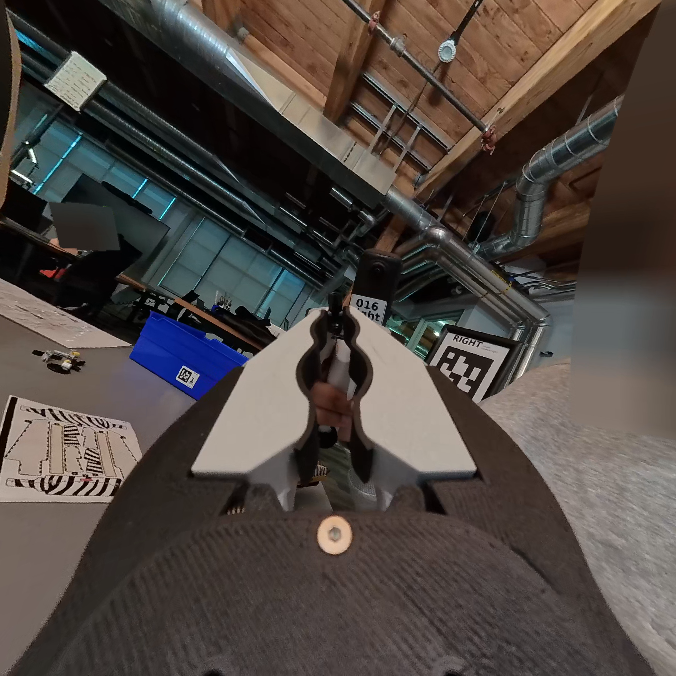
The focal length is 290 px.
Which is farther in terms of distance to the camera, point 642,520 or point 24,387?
point 24,387

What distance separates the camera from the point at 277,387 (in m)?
0.087

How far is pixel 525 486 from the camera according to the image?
6.1 cm

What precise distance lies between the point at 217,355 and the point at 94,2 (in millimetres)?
5191

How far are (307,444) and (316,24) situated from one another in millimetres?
3657

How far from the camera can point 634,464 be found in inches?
8.80

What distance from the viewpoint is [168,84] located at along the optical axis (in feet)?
12.570

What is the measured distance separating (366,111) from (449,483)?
377.9 centimetres

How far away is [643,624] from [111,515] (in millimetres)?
285

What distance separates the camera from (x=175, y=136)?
14.263 feet

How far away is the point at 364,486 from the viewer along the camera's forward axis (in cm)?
36.2

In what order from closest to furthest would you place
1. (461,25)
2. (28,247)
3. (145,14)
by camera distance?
(28,247) < (461,25) < (145,14)

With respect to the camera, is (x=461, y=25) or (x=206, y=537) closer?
(x=206, y=537)

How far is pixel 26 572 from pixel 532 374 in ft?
1.491

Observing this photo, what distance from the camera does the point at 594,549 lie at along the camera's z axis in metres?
0.204

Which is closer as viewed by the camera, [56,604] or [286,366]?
[286,366]

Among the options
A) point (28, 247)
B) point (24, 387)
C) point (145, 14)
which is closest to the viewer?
point (24, 387)

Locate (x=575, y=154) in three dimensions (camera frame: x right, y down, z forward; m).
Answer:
(1.384, -1.065, 1.675)

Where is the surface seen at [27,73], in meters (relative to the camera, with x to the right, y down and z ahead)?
(-5.092, -4.334, 4.775)

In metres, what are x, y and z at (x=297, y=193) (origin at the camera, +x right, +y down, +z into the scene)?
(-0.635, -2.242, 4.490)

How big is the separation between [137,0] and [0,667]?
3.622 metres

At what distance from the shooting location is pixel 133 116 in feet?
14.736

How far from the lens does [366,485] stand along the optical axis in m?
0.353
